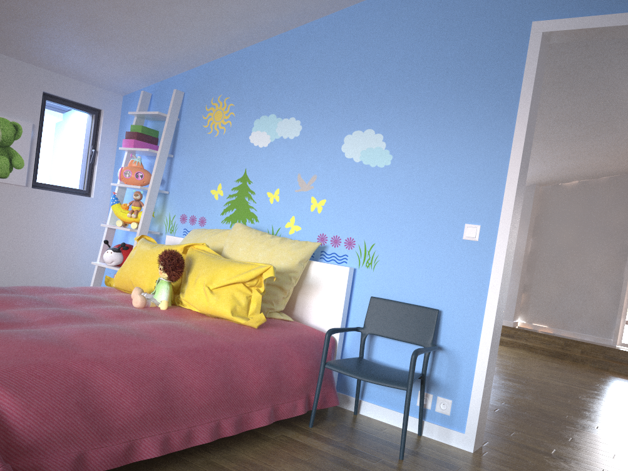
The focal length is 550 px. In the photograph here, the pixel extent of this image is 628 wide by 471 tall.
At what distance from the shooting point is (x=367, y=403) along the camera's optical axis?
3.05 metres

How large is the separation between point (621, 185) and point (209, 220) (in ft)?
22.6

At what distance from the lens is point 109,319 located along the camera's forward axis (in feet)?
7.96

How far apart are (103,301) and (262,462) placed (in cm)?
119

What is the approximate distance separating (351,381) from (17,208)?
2637mm

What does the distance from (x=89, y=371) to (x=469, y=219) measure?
1918mm

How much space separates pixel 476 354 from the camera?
275cm

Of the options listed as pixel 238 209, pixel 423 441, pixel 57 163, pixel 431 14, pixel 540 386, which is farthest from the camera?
pixel 540 386

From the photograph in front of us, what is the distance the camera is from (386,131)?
3148 mm

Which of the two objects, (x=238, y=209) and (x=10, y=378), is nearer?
(x=10, y=378)

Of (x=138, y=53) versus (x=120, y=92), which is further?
(x=120, y=92)

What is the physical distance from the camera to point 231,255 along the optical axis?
126 inches

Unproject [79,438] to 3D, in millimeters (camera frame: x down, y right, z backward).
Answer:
(638, -740, -1712)

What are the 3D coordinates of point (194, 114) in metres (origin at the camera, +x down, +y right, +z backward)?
(-0.86, -0.86, -4.04)

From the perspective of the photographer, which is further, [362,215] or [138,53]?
[138,53]

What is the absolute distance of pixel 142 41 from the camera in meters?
3.65

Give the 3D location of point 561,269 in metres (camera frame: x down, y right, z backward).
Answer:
(0.53, 3.85, -8.61)

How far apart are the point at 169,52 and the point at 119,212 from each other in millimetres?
1161

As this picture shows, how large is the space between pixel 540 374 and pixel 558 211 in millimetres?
3201

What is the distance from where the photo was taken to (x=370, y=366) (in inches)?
111

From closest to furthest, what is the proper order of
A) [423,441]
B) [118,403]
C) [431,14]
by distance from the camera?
[118,403]
[423,441]
[431,14]

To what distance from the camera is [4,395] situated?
1578mm

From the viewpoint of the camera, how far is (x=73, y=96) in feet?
13.7
